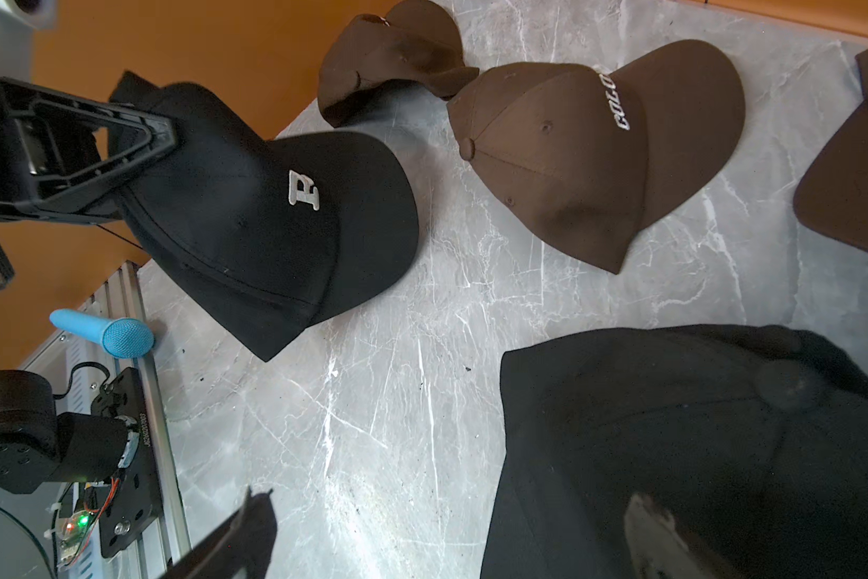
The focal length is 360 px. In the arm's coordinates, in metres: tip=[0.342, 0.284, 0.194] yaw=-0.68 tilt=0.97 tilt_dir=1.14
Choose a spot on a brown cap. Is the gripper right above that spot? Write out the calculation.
Brown cap: at (588, 148)
Where the gripper would land: (537, 508)
Offset right in the picture: about 0.067 m
Offset up in the picture: about 0.213 m
Picture right, in the arm's axes = (cos(yaw), sin(yaw)) = (cos(-0.68), sin(-0.68)) = (0.778, -0.629)
Picture up, in the arm's axes = (-sin(yaw), cos(yaw)) = (0.629, 0.778)
Move = offset right * picture right + offset up * picture up = 0.067 * (0.778, -0.629) + 0.213 * (0.629, 0.778) = (0.186, 0.124) m
Goal = tip + move = (0.342, 0.284) + (0.186, 0.124) = (0.528, 0.408) m
Distance to move = sqrt(0.186^2 + 0.124^2) = 0.224 m
Lined up (within 0.02 m)? 0.224 >= 0.02, so no
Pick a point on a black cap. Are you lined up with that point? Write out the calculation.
Black cap: at (275, 263)
Where the gripper would land: (537, 508)
Offset right in the picture: about -0.176 m
Offset up in the picture: about 0.159 m
Picture right, in the arm's axes = (cos(yaw), sin(yaw)) = (cos(-0.68), sin(-0.68)) = (0.778, -0.629)
Picture up, in the arm's axes = (-sin(yaw), cos(yaw)) = (0.629, 0.778)
Move = offset right * picture right + offset up * picture up = -0.176 * (0.778, -0.629) + 0.159 * (0.629, 0.778) = (-0.037, 0.234) m
Goal = tip + move = (0.342, 0.284) + (-0.037, 0.234) = (0.305, 0.518) m
Distance to move = sqrt((-0.037)^2 + 0.234^2) = 0.237 m
Lined up (within 0.02 m)? 0.237 >= 0.02, so no
